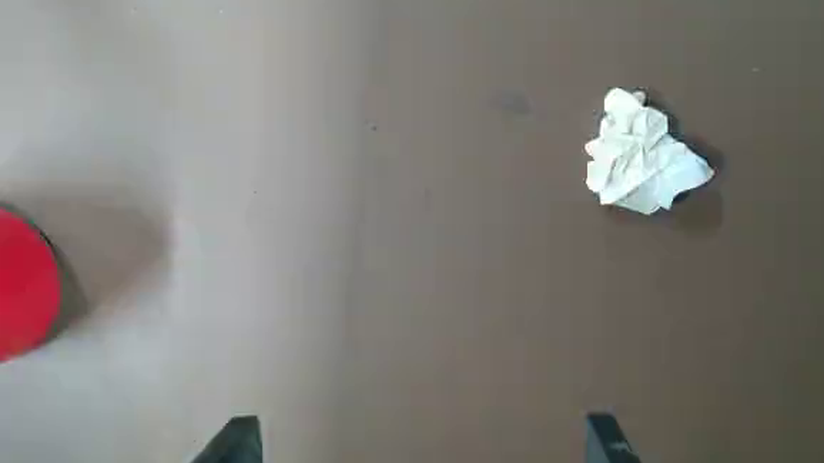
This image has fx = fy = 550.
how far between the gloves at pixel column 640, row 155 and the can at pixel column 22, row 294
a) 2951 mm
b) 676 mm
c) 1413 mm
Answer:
b
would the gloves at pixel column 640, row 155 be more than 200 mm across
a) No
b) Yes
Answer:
a
